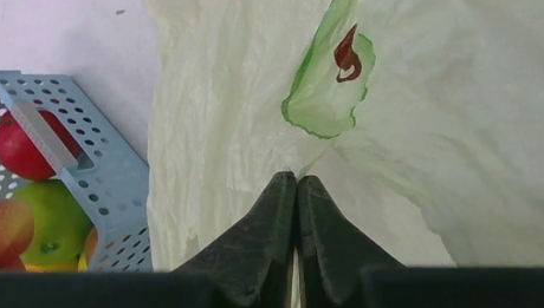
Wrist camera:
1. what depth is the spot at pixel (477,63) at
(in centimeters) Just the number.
25.1
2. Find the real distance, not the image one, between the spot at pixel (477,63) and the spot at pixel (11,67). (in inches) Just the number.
20.3
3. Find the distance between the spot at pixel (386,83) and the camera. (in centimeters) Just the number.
26.8
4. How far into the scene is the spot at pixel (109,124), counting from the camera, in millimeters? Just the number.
475
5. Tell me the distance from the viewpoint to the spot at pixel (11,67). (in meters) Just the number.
0.583
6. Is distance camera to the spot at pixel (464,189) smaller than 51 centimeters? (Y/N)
Y
